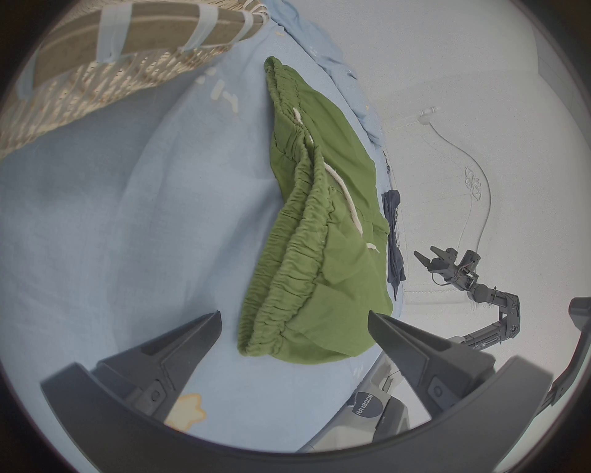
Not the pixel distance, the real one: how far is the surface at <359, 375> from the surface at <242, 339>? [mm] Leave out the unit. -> 307
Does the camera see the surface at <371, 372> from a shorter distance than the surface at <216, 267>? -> no
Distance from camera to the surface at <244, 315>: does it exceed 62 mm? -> yes
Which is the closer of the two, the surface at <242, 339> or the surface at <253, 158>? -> surface at <242, 339>
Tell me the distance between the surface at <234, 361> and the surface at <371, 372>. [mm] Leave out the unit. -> 446
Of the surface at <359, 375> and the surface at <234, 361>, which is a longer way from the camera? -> surface at <359, 375>
